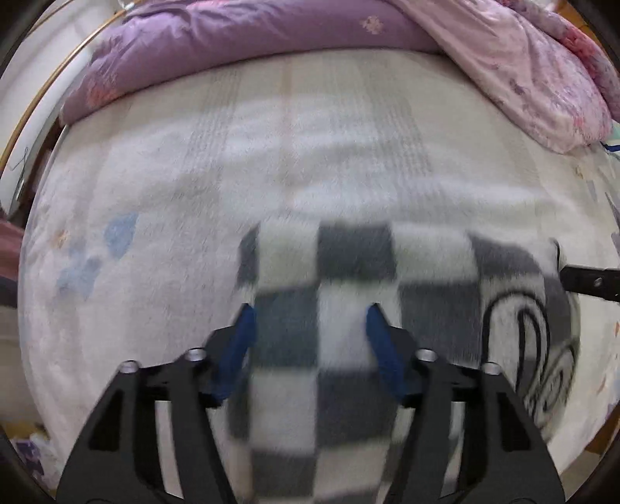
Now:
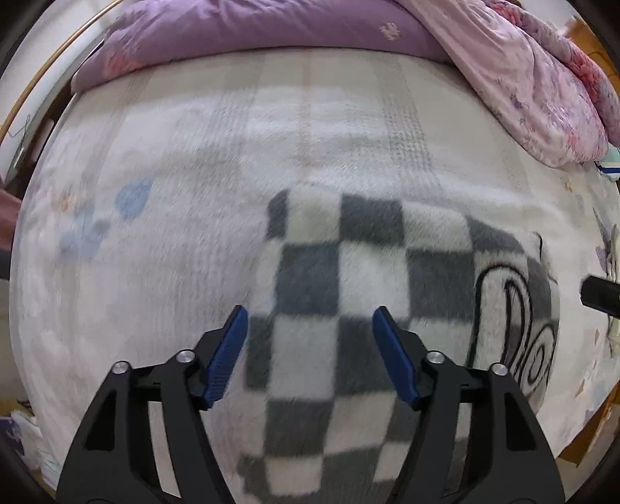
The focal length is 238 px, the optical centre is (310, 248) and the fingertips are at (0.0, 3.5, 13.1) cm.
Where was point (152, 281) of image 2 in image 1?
[143, 319]
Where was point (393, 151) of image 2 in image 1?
[387, 158]
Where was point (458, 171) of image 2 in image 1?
[461, 171]
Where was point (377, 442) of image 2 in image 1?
[372, 482]
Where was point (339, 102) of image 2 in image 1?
[323, 110]
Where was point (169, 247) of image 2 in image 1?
[157, 285]
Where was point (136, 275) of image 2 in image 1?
[129, 313]
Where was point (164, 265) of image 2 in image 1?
[153, 303]
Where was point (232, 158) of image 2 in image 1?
[212, 185]
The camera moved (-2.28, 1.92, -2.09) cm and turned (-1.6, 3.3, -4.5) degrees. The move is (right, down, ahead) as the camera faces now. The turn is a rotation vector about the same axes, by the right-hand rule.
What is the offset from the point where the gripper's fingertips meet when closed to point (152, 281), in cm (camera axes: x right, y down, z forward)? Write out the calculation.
Same point in image 1: (143, 319)
Lens distortion: too large to triangulate
Depth by eye ≈ 20.1 cm
Right of the camera ≈ -16.1 cm
Down from the camera ≈ 3.3 cm
From the fingertips = (right, down, depth) − fingertips = (-16.1, 3.3, 20.1) − (0.0, 3.5, 13.1) = (-16.1, -0.2, 7.0) cm
Is that point where the fingertips would close? no
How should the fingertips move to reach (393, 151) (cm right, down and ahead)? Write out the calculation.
Same point in image 1: (387, 158)
Lens distortion: too large to triangulate
Depth by eye ≈ 24.9 cm
Right of the camera ≈ 9.7 cm
Down from the camera ≈ -11.4 cm
From the fingertips = (right, down, depth) − fingertips = (9.7, -11.4, 24.9) − (0.0, 3.5, 13.1) = (9.7, -14.9, 11.8) cm
Is that point where the fingertips would close? no
